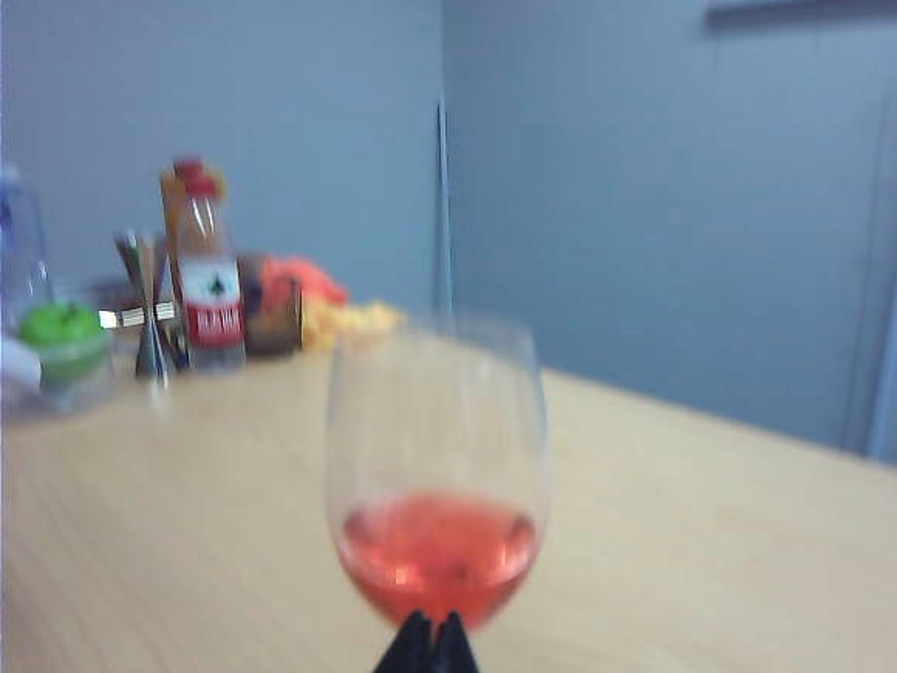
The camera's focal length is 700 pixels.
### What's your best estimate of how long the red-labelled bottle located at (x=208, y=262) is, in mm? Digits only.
260

